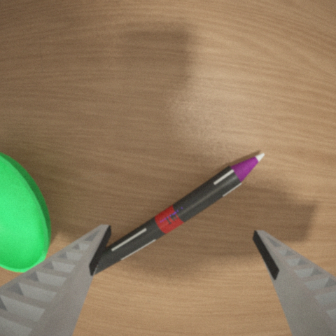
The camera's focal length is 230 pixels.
> Report the point-to-point distance between the bowl at (1, 209) and the marker at (178, 213). Report lengths in cm.
13.5 cm
> distance from camera to the bowl at (1, 209) (cm)?
14.3 cm
> From where this photo was taken, how far away is the marker at (178, 213) (cm)?
12.9 cm
> Please tell me the depth of point (108, 35) as seen from the camera. Report lengths in cm.
11.4 cm
> how far away is point (97, 133) from the camera in this shot
Report lengths in cm.
13.0 cm
> Need depth of point (21, 157) from the camera. Report lengths in cm.
13.6 cm
> need distance point (21, 157) to point (108, 35)
Report lengths in cm.
9.9 cm
> Compute the depth of point (295, 194) in camera coordinates. Report lengths in cm.
13.7 cm
